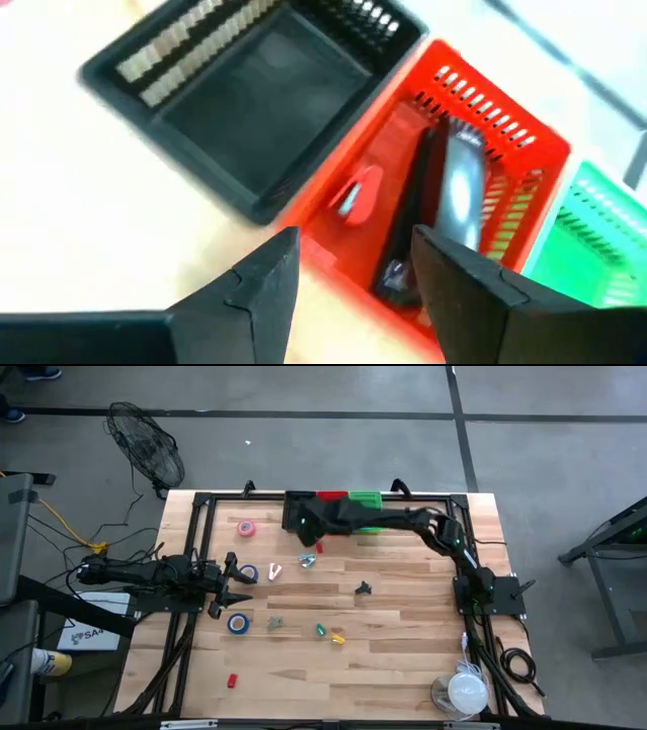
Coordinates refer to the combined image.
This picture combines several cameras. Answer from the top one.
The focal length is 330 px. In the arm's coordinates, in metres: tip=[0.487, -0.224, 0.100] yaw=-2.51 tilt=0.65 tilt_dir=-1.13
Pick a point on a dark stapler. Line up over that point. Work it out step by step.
Dark stapler: at (440, 216)
Going straight down, the gripper lands at: (323, 255)
Gap right in the picture ~ 0.055 m
Gap up in the picture ~ 0.017 m
Picture right, in the arm's axes = (cos(yaw), sin(yaw)) = (cos(-2.51), sin(-2.51)) = (-0.807, -0.590)
Picture up, in the arm's axes = (-sin(yaw), cos(yaw)) = (0.590, -0.807)
Move = gap right * picture right + gap up * picture up = 0.055 * (-0.807, -0.590) + 0.017 * (0.590, -0.807) = (-0.034, -0.046) m
New position = tip + move = (0.487, -0.224) + (-0.034, -0.046) = (0.453, -0.270) m
Distance to move = sqrt((-0.034)**2 + (-0.046)**2) = 0.057 m
Lined up to begin with (within 0.02 m)? 0.057 >= 0.02, so no
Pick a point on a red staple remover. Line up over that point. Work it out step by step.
Red staple remover: at (356, 195)
Going straight down, the gripper lands at: (323, 255)
Gap right in the picture ~ 0.019 m
Gap up in the picture ~ 0.036 m
Picture right, in the arm's axes = (cos(yaw), sin(yaw)) = (cos(-2.51), sin(-2.51)) = (-0.807, -0.590)
Picture up, in the arm's axes = (-sin(yaw), cos(yaw)) = (0.590, -0.807)
Move = gap right * picture right + gap up * picture up = 0.019 * (-0.807, -0.590) + 0.036 * (0.590, -0.807) = (0.006, -0.040) m
New position = tip + move = (0.487, -0.224) + (0.006, -0.040) = (0.493, -0.264) m
Distance to move = sqrt(0.006**2 + (-0.040)**2) = 0.040 m
Lined up to begin with (within 0.02 m)? 0.040 >= 0.02, so no
